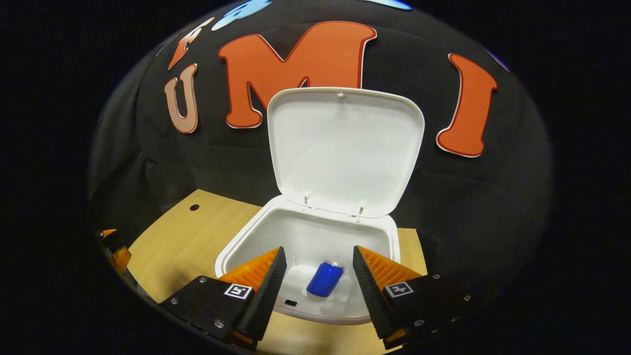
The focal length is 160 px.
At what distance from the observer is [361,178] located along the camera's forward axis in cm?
19.4

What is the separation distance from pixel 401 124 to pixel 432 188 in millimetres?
314

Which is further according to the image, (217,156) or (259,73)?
(217,156)

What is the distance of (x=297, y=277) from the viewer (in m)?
0.311

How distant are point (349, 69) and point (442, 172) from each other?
33.8 centimetres

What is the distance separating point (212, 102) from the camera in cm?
30.2

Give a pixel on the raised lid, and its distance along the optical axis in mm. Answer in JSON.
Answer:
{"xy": [345, 148], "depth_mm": 179}

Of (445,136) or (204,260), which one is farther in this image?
(204,260)

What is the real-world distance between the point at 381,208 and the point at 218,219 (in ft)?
2.040

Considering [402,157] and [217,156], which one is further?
[217,156]

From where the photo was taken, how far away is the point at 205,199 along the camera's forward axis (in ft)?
2.150

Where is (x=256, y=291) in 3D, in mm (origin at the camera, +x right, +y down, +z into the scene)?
(-38, 79, 72)

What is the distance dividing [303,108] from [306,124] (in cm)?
2.2

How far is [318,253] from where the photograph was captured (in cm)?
29.9

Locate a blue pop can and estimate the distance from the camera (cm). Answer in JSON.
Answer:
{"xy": [324, 279], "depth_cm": 25.6}

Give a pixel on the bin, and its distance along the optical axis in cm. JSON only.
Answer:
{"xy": [236, 246], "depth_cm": 15.6}

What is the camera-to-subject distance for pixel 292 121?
6.91 inches

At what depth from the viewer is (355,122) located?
0.156m

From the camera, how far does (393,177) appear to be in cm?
17.7

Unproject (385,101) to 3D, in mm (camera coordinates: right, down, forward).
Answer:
(70, -93, 130)
